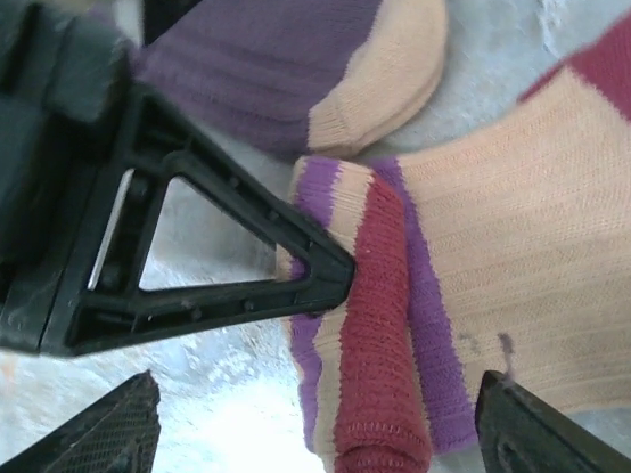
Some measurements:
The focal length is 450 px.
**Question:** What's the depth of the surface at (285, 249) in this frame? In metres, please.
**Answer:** 0.128 metres

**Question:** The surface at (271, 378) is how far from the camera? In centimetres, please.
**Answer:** 16.0 centimetres

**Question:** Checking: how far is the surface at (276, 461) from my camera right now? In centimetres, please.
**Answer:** 15.2 centimetres

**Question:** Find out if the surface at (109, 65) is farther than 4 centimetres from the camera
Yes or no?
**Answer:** yes

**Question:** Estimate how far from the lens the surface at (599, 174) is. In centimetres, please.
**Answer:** 12.1 centimetres

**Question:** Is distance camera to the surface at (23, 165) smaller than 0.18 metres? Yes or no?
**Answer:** yes

